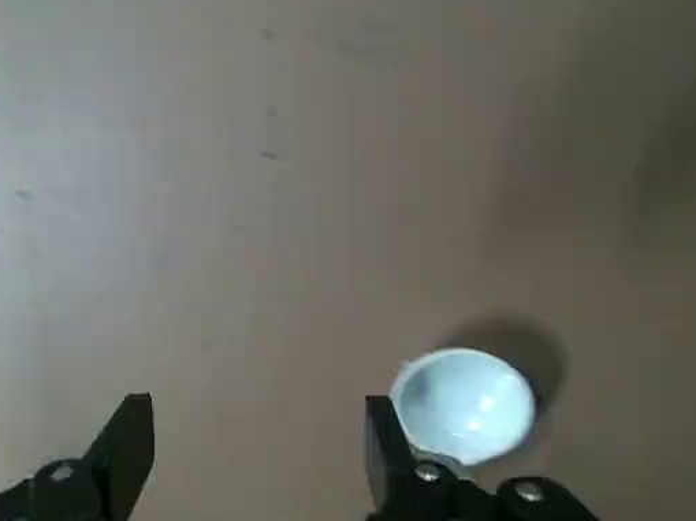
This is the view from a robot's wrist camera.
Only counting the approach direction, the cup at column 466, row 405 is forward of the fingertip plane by 11.1 cm.
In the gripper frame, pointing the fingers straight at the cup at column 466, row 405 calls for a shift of 9.9 cm right and 5.0 cm down.
